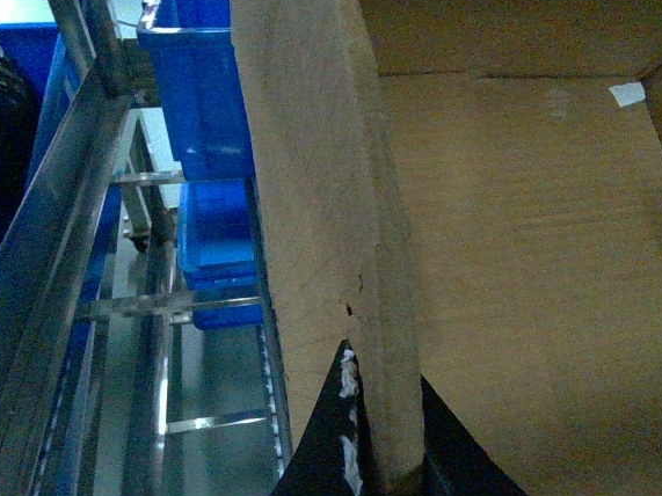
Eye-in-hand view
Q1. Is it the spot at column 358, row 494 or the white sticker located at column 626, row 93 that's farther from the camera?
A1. The white sticker located at column 626, row 93.

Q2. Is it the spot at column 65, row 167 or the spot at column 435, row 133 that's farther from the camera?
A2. The spot at column 65, row 167.

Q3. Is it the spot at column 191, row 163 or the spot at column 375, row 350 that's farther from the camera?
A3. The spot at column 191, row 163.

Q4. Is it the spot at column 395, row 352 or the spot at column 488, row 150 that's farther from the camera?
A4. The spot at column 488, row 150.

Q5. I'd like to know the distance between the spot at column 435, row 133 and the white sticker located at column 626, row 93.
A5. 16.5 cm.

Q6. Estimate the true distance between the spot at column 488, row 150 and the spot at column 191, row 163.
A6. 36.6 cm.

